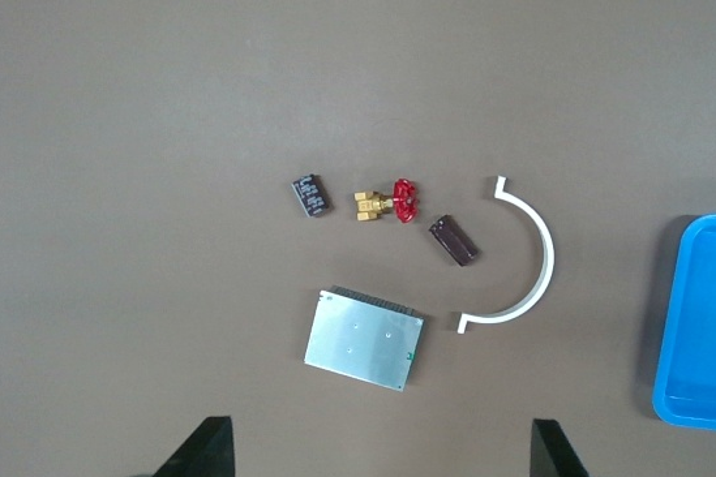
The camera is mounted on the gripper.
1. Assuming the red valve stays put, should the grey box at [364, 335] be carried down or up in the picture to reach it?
up
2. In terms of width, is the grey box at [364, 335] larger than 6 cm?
Yep
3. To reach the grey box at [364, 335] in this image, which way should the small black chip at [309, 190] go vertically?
down
